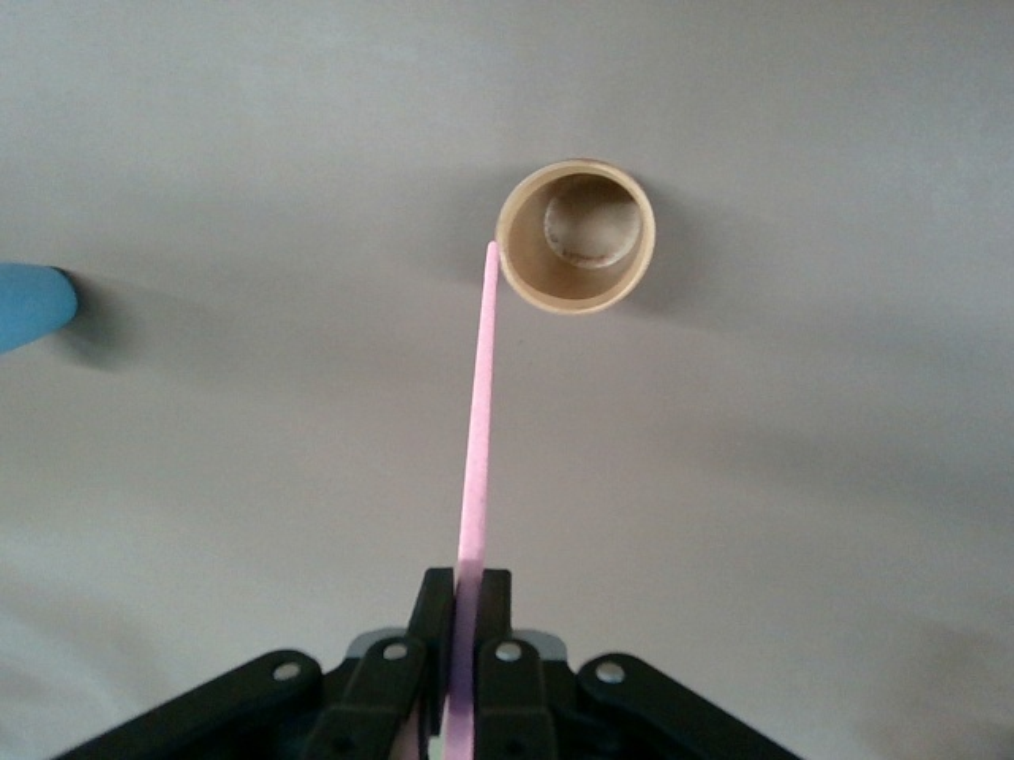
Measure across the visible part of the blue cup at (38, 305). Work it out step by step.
Physical span ≈ 6.1 cm
Opposite edges: (38, 266), (38, 336)
Apparent span = 336 - 266 = 70 px
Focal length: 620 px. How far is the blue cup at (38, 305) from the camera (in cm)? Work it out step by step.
Distance from the camera = focal length · physical span / apparent span = 620 · 6.1 / 70 = 54.0 cm
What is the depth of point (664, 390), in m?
0.46
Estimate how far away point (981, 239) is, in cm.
39.0
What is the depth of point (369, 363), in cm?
50.7
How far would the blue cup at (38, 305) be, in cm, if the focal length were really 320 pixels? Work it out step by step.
Distance from the camera = focal length · physical span / apparent span = 320 · 6.1 / 70 = 27.9 cm
